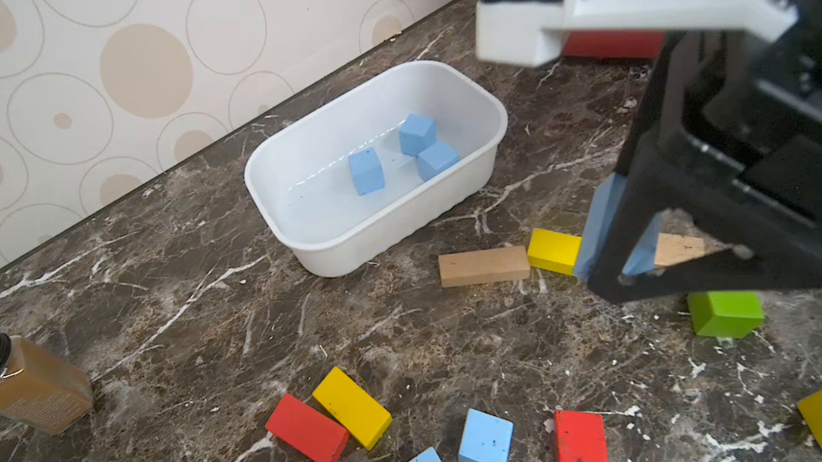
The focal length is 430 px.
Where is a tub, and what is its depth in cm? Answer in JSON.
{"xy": [343, 253], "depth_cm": 37.4}
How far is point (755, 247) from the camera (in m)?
0.128
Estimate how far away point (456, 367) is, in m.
0.341
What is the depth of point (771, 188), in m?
0.119
